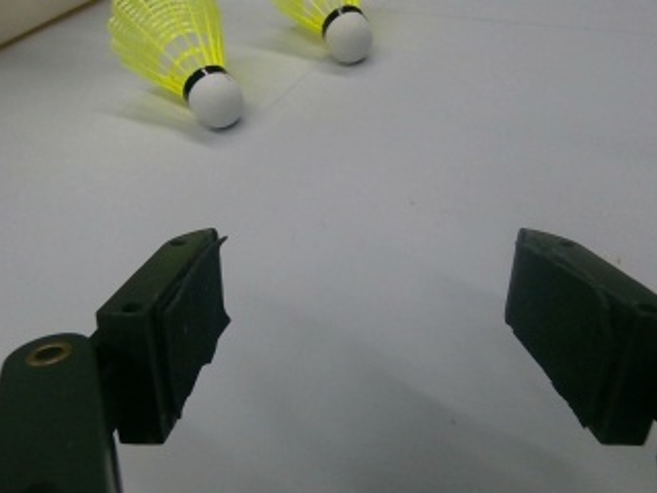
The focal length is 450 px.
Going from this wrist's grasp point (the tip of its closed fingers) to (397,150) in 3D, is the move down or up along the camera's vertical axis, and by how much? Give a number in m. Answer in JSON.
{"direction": "up", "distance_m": 0.049}

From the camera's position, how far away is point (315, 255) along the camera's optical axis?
0.16m

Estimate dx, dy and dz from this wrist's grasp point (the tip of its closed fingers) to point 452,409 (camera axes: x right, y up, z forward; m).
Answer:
(0.024, -0.037, 0.007)

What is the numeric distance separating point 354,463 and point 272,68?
22.7 centimetres

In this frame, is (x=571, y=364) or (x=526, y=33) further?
(x=526, y=33)

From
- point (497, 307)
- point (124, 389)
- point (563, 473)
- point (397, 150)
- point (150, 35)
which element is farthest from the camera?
point (150, 35)

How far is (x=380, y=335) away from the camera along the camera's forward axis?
13.7 centimetres

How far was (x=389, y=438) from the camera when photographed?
0.382ft

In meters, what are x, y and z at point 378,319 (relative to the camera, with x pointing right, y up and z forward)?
(0.016, -0.023, 0.142)

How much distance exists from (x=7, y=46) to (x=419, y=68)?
0.32m

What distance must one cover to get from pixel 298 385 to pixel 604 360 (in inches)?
3.23

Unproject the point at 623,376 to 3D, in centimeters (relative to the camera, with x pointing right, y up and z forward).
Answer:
(4.6, -2.0, 6.9)

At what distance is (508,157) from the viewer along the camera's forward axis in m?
0.19

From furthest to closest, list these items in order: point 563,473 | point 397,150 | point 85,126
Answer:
point 85,126 → point 397,150 → point 563,473

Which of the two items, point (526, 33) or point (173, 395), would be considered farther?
point (526, 33)

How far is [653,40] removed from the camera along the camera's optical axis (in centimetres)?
23.6

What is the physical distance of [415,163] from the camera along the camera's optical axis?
0.19 metres

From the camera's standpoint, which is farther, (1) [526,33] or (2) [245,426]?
(1) [526,33]

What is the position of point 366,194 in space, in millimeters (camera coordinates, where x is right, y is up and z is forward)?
(16, 21, 182)

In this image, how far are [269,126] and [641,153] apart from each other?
164mm

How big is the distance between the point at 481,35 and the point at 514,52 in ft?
0.09

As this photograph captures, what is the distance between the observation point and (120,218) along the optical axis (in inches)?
7.54

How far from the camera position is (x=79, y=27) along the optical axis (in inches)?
14.03

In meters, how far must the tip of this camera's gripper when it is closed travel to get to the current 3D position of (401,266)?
0.04

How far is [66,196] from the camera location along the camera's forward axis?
0.681 ft

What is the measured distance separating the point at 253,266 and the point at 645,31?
0.825 ft

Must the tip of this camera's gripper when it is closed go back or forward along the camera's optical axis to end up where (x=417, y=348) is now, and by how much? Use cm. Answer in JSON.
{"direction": "forward", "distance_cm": 2.1}
